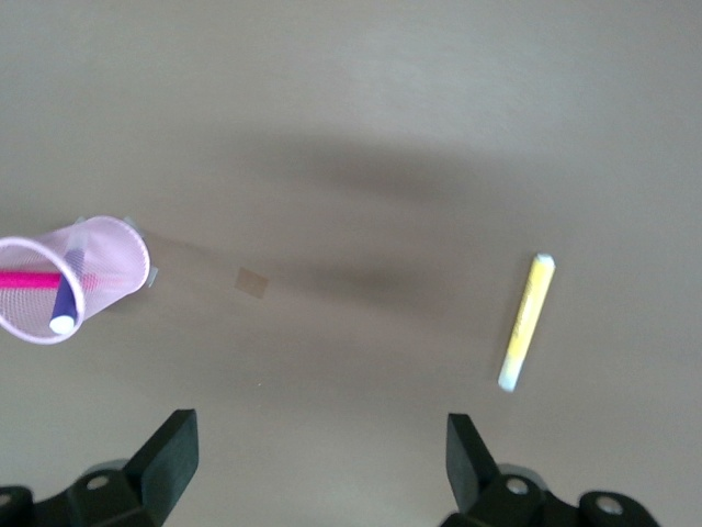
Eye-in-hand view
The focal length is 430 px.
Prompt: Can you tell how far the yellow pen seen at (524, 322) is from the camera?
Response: 381 mm

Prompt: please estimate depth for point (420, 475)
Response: 462 mm

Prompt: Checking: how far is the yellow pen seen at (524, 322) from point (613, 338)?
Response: 84 mm

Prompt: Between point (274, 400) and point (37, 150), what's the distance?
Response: 336 mm

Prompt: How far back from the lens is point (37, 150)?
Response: 398 mm

